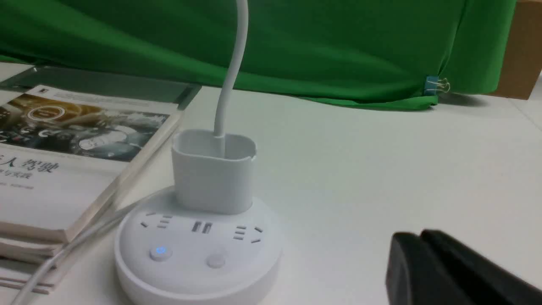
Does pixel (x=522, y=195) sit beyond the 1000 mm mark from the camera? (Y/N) N.
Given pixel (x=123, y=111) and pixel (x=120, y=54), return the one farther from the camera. Pixel (x=120, y=54).
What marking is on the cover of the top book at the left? It has dark Chinese characters printed below a picture.
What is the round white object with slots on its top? It is a power strip with outlets.
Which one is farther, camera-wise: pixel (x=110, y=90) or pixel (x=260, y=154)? Pixel (x=110, y=90).
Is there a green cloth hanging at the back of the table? Yes, a green cloth hangs along the back of the table.
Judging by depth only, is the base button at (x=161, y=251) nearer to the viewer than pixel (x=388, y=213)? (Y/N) Y.
